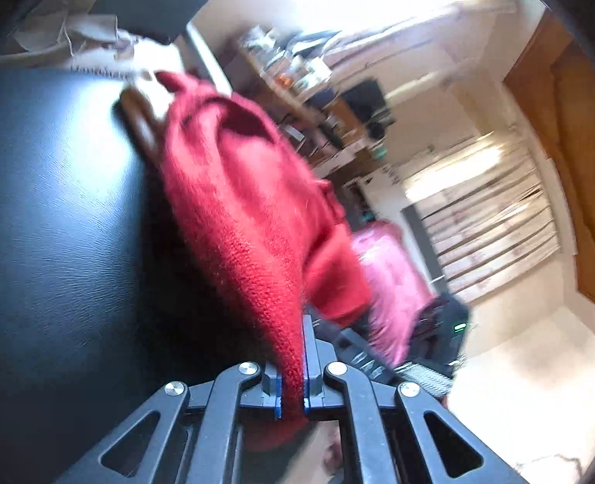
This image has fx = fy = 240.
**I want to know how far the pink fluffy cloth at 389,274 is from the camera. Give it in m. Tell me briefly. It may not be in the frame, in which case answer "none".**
The z-distance from the camera to the pink fluffy cloth at 389,274 is 1.17 meters.

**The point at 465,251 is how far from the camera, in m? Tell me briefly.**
The distance between the lens and the point at 465,251 is 2.43 meters.

